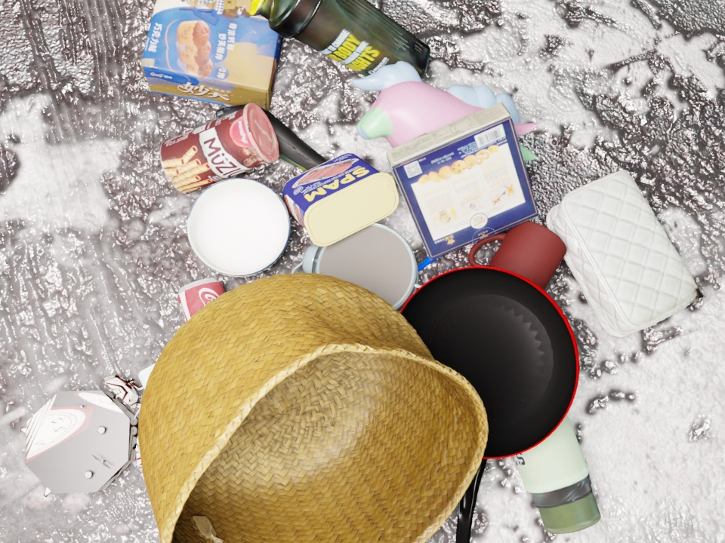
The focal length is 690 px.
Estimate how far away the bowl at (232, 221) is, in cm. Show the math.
Edges: (186, 227), (290, 227)
Physical size ≈ 12.4 cm
Size in pixels = 290 − 186 = 104 px
Depth = focal length × physical size ÷ size in pixels = 690 × 12.4 ÷ 104 = 82.3 cm
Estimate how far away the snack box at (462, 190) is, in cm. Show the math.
Edges: (407, 206), (523, 158)
Physical size ≈ 14.7 cm
Size in pixels = √((523 − 407)² + (206 − 158)²) = 126 px
Depth = focal length × physical size ÷ size in pixels = 690 × 14.7 ÷ 126 = 80.5 cm
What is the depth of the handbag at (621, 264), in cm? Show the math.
Edges: (584, 185), (657, 323)
Physical size ≈ 19.7 cm
Size in pixels = √((657 − 584)² + (323 − 185)²) = 156 px
Depth = focal length × physical size ÷ size in pixels = 690 × 19.7 ÷ 156 = 87.1 cm
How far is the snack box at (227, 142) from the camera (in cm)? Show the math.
Edges: (162, 168), (273, 128)
Physical size ≈ 13.8 cm
Size in pixels = √((273 − 162)² + (168 − 128)²) = 118 px
Depth = focal length × physical size ÷ size in pixels = 690 × 13.8 ÷ 118 = 80.7 cm
